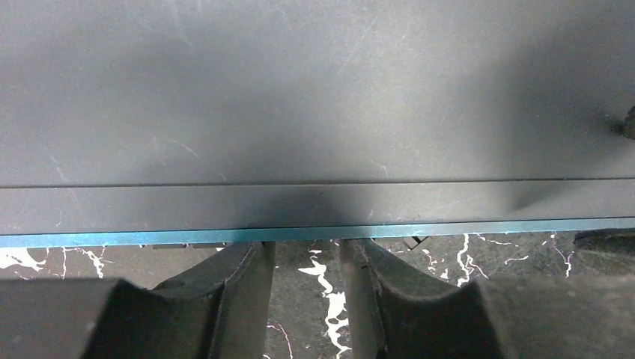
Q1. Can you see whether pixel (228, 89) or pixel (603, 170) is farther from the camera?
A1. pixel (603, 170)

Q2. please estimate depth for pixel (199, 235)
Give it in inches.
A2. ~4.1 inches

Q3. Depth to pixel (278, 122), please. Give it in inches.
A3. ~3.7 inches

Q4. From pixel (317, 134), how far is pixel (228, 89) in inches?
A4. ~1.1 inches

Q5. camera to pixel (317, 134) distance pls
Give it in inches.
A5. ~3.8 inches

